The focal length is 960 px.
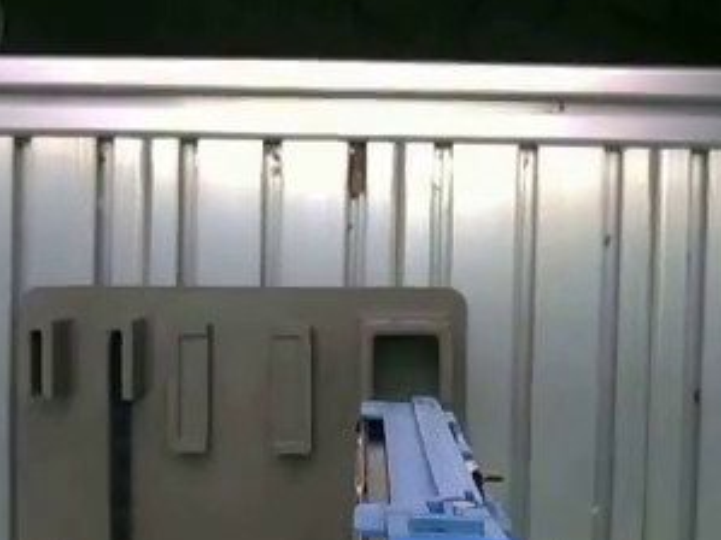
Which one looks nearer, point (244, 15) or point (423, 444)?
point (423, 444)

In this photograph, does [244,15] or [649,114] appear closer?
[649,114]

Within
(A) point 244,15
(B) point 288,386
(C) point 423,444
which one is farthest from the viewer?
(A) point 244,15

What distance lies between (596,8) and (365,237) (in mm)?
929

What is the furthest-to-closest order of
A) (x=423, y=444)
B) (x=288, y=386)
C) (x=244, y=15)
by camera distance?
(x=244, y=15)
(x=288, y=386)
(x=423, y=444)

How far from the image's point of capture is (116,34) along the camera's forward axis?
1281mm

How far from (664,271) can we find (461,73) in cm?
13.1

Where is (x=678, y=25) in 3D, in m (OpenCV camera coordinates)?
(0.420, -0.323, 1.257)

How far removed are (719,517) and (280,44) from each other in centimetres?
96.8

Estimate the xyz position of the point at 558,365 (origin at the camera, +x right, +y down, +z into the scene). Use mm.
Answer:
(92, 44, 445)

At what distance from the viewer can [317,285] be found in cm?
44.8

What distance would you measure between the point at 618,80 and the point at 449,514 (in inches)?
13.23

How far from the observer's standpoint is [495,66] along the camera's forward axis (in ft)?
1.461

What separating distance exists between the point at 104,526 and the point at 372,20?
96.7 cm

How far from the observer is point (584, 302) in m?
0.445

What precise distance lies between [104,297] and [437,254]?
15.5cm

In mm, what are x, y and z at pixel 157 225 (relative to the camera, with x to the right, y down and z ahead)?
(-95, -21, 451)

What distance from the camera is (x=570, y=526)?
1.460 ft

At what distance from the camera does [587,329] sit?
1.460 feet

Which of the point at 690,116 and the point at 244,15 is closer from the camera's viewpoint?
the point at 690,116

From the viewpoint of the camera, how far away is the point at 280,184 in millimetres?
451

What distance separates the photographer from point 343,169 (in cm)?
44.8

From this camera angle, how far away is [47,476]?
0.446 m
